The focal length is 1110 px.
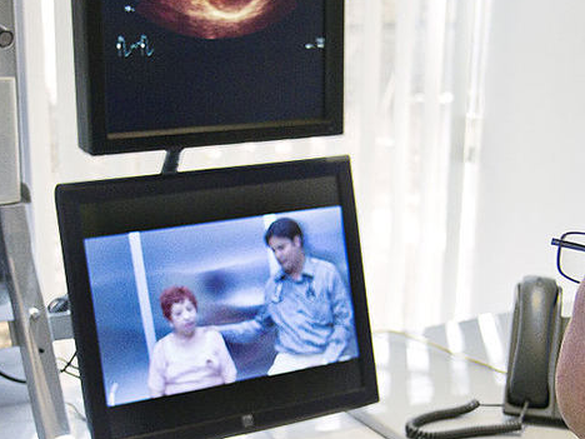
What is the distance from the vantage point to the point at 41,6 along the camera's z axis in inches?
104

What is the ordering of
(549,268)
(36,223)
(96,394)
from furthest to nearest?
(549,268) → (36,223) → (96,394)

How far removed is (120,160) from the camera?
287 cm

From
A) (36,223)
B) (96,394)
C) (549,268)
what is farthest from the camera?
(549,268)

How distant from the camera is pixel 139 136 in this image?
1.58 m

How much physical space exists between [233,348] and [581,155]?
1712 mm

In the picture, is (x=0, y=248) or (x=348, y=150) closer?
(x=0, y=248)

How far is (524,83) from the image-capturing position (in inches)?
127

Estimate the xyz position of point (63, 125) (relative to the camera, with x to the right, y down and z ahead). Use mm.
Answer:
(-560, -228, 2720)

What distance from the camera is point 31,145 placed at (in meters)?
2.69

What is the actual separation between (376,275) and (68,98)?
1157mm

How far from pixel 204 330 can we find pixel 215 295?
5cm

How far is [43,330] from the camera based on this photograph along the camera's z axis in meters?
1.58

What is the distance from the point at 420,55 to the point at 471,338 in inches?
52.1

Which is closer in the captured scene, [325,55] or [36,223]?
[325,55]

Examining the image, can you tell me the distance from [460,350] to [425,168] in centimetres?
135

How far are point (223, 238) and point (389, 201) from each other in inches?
69.9

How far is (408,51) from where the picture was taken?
323 centimetres

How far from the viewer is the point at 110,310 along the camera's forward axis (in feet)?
5.01

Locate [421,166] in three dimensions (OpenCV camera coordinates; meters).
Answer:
(0.39, -0.16, 3.36)

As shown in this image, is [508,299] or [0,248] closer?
[0,248]

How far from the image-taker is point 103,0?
4.98 ft

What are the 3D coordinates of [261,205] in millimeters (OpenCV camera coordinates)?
(-45, -20, 1629)
